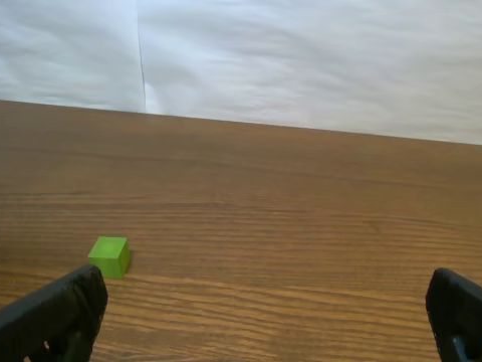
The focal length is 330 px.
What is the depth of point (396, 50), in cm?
56.1
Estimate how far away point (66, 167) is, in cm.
45.3
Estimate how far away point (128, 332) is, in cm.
25.9
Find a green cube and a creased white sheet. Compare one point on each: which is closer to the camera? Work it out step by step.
Green cube: at (108, 256), depth ≈ 29.7 cm
Creased white sheet: at (39, 51), depth ≈ 57.5 cm
Depths: 29.7 < 57.5
Closer to the camera: green cube
